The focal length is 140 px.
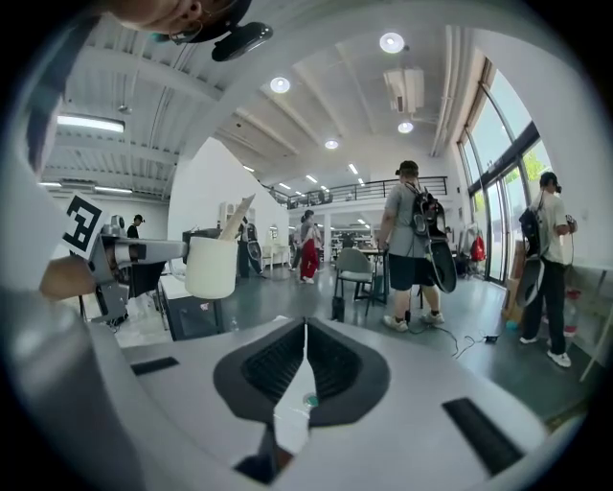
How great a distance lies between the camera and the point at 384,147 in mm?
5580

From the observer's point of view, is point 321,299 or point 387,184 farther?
point 387,184

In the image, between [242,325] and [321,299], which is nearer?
[242,325]

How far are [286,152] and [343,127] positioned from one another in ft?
11.371

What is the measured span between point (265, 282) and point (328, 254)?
4.434 metres

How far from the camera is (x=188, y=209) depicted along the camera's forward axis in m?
2.423

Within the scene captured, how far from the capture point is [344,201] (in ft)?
21.603

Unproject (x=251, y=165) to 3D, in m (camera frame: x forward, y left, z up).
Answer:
(7.991, 3.607, 5.022)

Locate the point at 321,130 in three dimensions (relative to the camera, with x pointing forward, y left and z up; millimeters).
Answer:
(6092, -606, 5744)

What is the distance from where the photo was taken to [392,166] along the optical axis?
18.368 feet

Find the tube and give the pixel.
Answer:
(235, 218)

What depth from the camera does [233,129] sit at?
519.9cm

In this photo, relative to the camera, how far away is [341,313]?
1.492 feet

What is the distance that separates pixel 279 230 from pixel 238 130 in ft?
17.466

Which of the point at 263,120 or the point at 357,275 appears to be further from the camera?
the point at 263,120

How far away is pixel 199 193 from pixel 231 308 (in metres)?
2.680

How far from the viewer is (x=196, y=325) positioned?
3.291 ft

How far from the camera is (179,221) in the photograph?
218.8 centimetres
